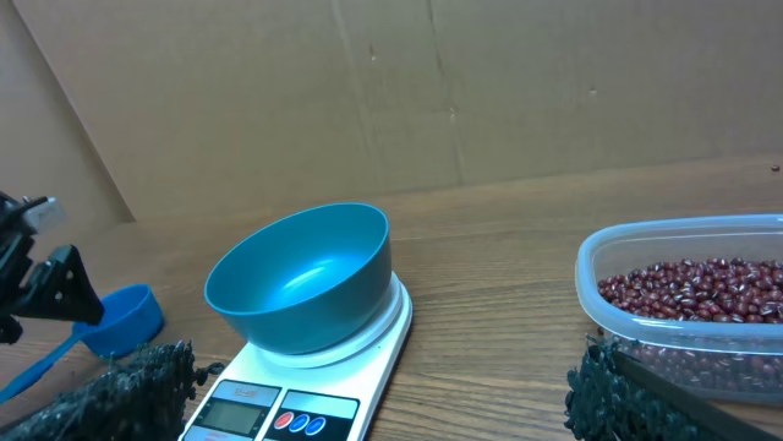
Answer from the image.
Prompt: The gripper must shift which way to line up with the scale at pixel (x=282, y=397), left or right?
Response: left

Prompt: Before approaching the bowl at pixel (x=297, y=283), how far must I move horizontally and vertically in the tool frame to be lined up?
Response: left by 3.8 in and down by 6.5 in

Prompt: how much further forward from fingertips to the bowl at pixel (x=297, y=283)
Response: 11.0 in

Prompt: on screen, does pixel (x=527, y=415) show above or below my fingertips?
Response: below

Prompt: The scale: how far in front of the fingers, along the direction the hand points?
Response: 6.1 in

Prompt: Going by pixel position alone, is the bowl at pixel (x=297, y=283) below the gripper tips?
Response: no

